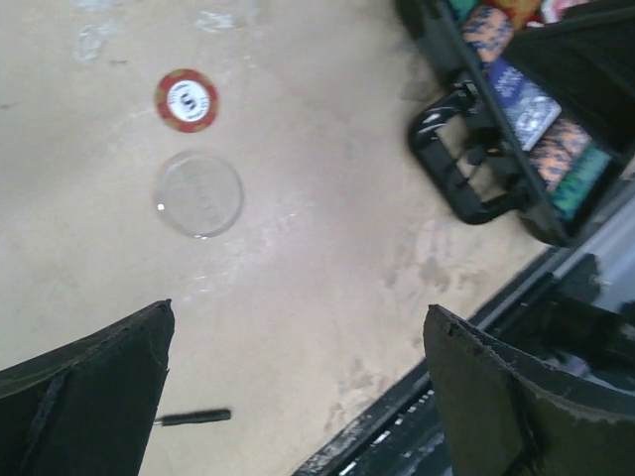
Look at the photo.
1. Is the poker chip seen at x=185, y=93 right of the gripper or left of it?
left
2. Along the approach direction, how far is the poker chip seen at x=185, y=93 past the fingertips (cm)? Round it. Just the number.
18
